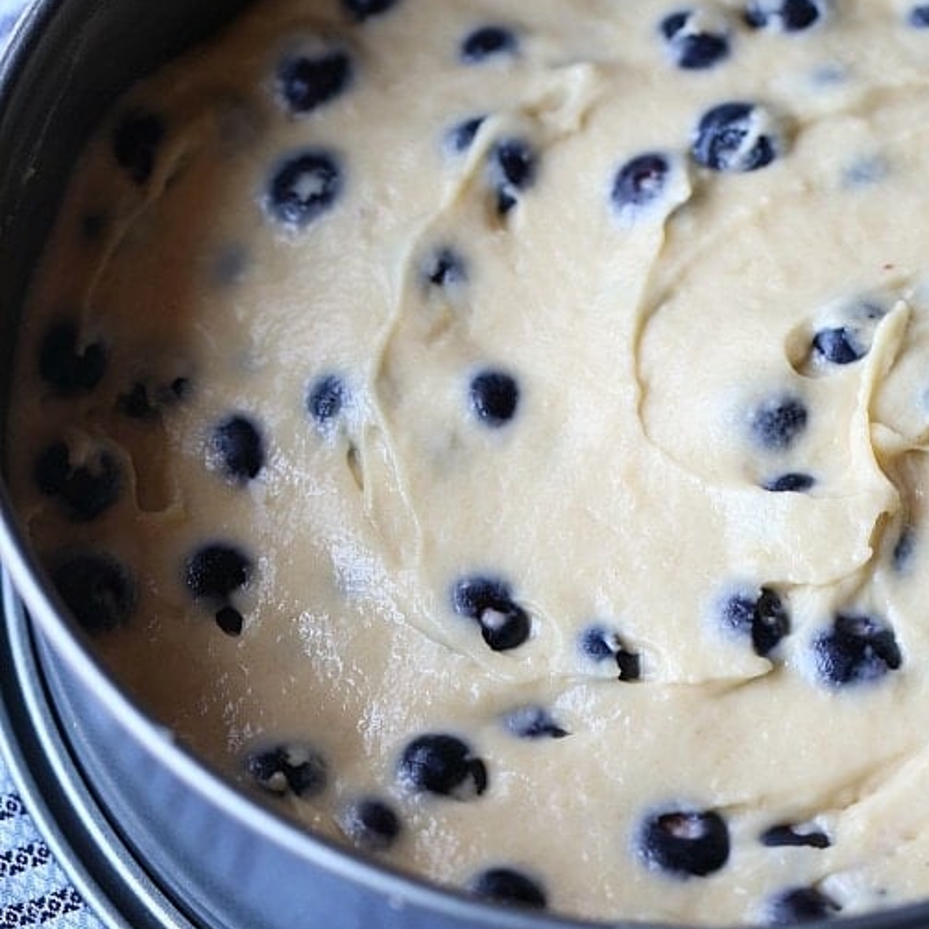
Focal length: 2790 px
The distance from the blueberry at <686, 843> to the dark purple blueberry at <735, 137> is 4.8 inches.
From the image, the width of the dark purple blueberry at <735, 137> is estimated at 0.6 inches.
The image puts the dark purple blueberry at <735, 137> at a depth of 17.8 inches.
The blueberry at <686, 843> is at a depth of 15.8 inches.
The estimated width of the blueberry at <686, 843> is 0.5 inches.
